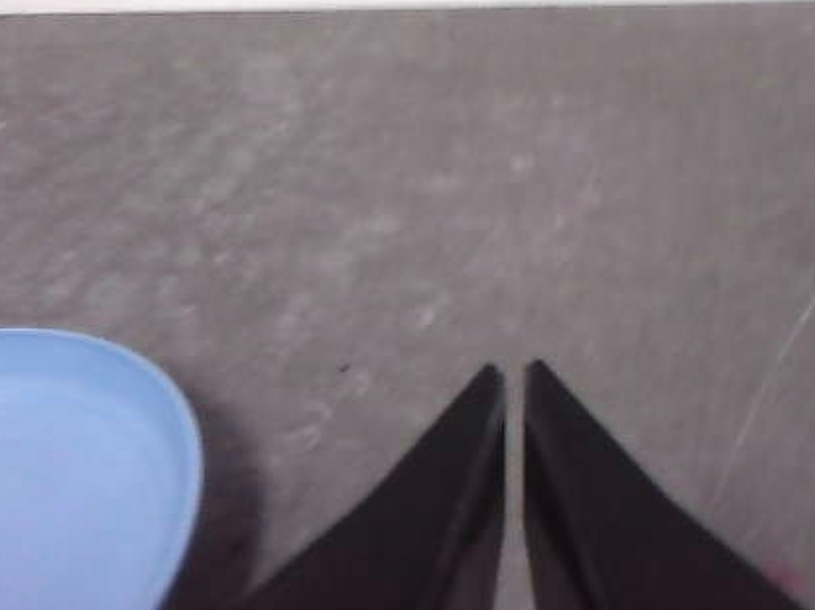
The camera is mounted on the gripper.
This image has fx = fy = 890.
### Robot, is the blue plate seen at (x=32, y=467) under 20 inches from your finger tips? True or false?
True

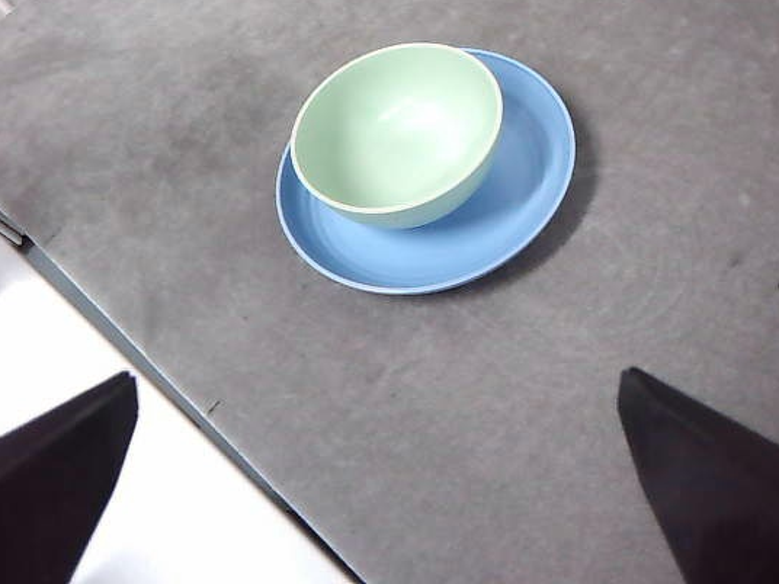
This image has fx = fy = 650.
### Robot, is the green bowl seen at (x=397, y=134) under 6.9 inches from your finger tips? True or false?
False

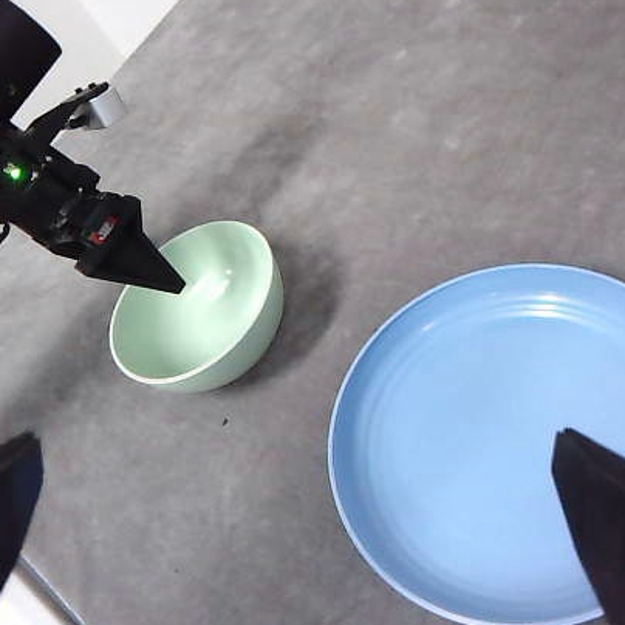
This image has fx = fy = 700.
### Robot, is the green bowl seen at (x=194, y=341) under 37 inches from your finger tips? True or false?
True

